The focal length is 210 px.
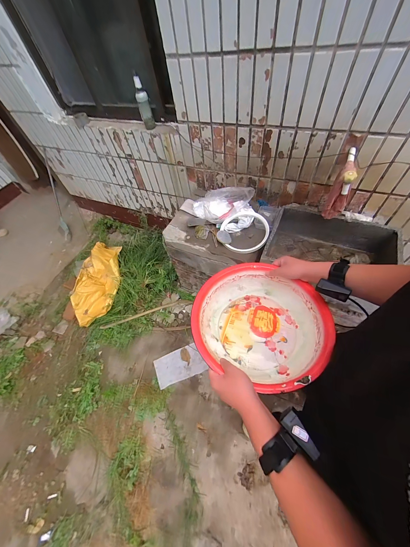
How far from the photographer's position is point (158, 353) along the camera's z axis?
1494 mm

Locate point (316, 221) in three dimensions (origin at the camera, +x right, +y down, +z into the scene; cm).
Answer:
(62.2, -28.9, 115.9)

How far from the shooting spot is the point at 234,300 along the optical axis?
0.67 meters

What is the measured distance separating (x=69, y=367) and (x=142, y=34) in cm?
200.5

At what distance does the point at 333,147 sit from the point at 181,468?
1785mm

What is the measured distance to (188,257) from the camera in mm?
1314

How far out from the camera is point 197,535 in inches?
38.13

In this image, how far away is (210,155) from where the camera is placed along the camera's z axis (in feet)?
3.99

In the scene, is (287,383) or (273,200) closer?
(287,383)

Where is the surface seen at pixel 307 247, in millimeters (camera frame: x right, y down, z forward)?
(609, -154, 1230)

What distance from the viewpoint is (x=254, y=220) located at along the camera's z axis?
119.6cm

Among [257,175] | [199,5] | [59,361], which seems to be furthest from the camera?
[59,361]

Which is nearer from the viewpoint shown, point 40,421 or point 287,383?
point 287,383

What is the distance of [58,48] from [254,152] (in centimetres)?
131.3

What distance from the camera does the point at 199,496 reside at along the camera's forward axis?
1040 millimetres

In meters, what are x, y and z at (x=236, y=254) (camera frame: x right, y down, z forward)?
(0.169, -0.100, 1.112)

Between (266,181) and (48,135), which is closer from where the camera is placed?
(266,181)

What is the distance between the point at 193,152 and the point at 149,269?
90.5 centimetres

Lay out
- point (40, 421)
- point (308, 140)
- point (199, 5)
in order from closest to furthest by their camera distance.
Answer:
1. point (199, 5)
2. point (308, 140)
3. point (40, 421)

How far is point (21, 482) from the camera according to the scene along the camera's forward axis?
1.16 metres

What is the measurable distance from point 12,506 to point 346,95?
99.88 inches

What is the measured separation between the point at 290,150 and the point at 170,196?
921mm

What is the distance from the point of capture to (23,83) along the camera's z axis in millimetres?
1334
